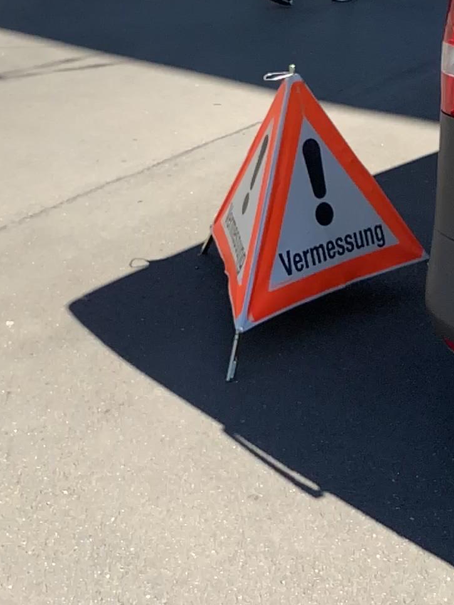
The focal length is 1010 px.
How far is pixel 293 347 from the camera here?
2.72m

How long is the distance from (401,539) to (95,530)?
2.00 feet

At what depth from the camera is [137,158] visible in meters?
3.91

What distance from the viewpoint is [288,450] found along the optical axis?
231 centimetres

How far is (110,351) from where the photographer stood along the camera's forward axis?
8.97 ft

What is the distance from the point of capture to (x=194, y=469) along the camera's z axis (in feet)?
7.41

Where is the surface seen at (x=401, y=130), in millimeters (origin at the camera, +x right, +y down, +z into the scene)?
(756, -744, 4316)

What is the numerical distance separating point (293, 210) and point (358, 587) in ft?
3.84

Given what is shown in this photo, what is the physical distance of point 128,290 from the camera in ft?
10.0

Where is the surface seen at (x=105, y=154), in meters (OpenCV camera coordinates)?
(-0.48, -0.58, 3.97)

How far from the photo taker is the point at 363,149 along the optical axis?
13.5 ft

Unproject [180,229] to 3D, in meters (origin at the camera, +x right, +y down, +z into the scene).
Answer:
(-0.16, -0.25, 3.40)

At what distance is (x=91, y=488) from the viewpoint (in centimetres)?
221

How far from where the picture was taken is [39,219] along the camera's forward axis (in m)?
3.51
